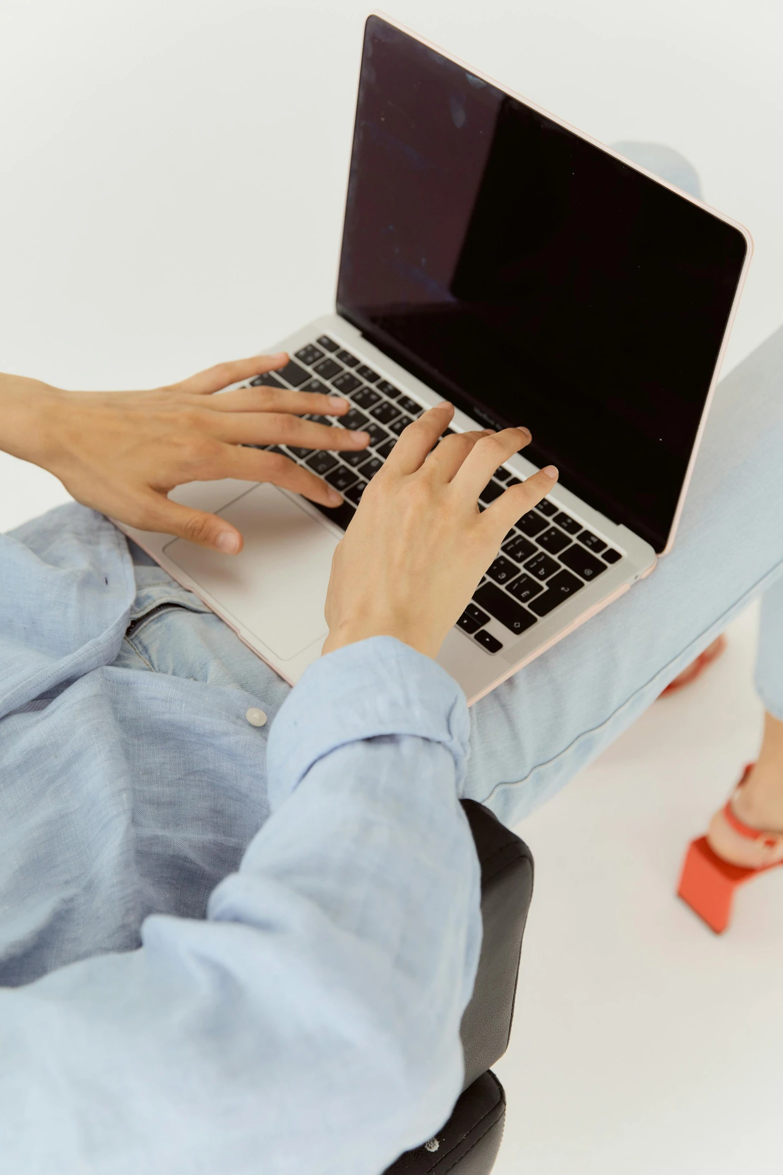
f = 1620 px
Find the difference in distance from the camera, the point at x=745, y=551 versus the shirt cuff at pixel x=365, y=710. Use a full sentence.
Compared with the shirt cuff at pixel x=365, y=710, the point at x=745, y=551 is farther from the lens by 9.2 inches.

Could you figure out which of the black leather cushion at pixel x=496, y=939 and the laptop is farther away? Use a full sentence.
Between the black leather cushion at pixel x=496, y=939 and the laptop, the greater distance from the camera belongs to the laptop.

Which sits further from the lens, the point at x=306, y=936 or the laptop keyboard? Use a full sentence.
Of the laptop keyboard and the point at x=306, y=936, the camera is farther from the laptop keyboard.

What's nearer the camera in this picture, the point at x=451, y=950 or the point at x=586, y=155? Use a full sentence.
Depth-wise, of the point at x=451, y=950 and the point at x=586, y=155, the nearer is the point at x=451, y=950.

What is the direct line distance between the black leather cushion at pixel x=496, y=939 and the laptop keyboard at pixel x=525, y=547? Use a full sentence.
A string stretched from the black leather cushion at pixel x=496, y=939 to the laptop keyboard at pixel x=525, y=547 would measure 10.1 inches.

Checking: how far is the laptop at pixel x=502, y=343 from the shirt cuff at pixel x=365, y=710? Use a full sentence.
Measured point to point, the laptop at pixel x=502, y=343 and the shirt cuff at pixel x=365, y=710 are 12.7 inches apart.

Say how far the point at x=306, y=936 is from the point at x=451, y=950. Use a full sentence.
The 3D distance between the point at x=306, y=936 and the point at x=451, y=950 comes to 2.7 inches.

